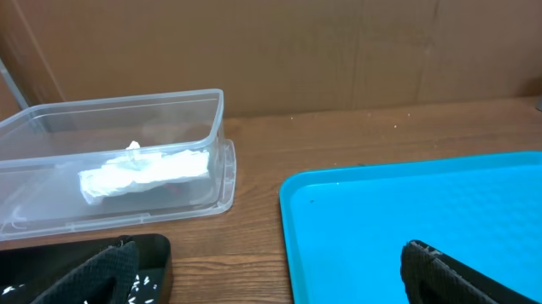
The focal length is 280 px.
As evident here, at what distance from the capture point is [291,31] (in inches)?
20.70

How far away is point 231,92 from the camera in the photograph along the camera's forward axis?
1.923ft

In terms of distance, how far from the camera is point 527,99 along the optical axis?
1.947 feet

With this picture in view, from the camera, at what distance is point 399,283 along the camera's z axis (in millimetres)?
251

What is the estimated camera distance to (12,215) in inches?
13.24

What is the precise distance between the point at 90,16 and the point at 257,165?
0.418m

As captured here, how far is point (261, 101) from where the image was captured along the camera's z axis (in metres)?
0.598

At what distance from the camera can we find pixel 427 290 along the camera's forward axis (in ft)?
0.268

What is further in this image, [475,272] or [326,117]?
[326,117]

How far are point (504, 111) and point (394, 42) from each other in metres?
0.264

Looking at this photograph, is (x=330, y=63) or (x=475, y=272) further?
(x=330, y=63)

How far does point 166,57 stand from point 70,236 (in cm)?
36.2

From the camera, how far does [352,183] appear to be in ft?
1.253

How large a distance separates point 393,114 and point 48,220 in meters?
0.603

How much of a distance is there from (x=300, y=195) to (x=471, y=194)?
0.216 meters

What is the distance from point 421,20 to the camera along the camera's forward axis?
0.522 m

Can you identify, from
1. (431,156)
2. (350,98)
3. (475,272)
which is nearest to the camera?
(475,272)

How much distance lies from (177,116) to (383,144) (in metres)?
0.351

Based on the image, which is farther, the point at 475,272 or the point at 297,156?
the point at 297,156

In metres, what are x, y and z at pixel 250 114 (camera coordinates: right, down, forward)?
(-0.045, -0.083, 0.614)

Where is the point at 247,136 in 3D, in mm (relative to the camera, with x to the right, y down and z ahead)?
(-46, -29, 532)

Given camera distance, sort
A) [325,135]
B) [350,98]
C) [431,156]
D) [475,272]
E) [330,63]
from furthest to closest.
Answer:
1. [350,98]
2. [330,63]
3. [325,135]
4. [431,156]
5. [475,272]

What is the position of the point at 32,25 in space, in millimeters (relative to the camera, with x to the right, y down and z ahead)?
(-441, -236, 512)
